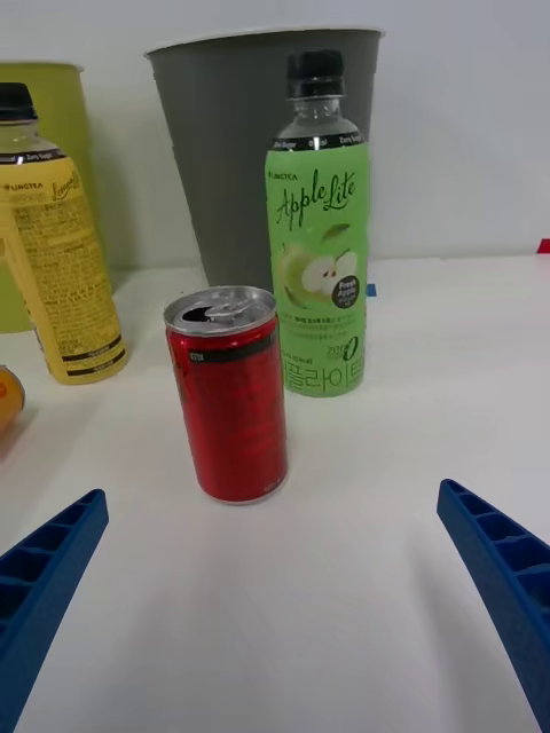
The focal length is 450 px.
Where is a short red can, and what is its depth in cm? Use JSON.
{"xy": [227, 395], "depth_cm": 19.9}
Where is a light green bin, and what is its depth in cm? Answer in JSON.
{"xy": [65, 126], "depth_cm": 41.3}
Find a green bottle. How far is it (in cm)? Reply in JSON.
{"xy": [320, 238], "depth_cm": 26.0}
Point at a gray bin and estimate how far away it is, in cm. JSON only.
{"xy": [224, 138], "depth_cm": 35.4}
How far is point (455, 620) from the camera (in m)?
0.181
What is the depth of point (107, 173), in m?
0.554
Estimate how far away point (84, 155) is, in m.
0.448
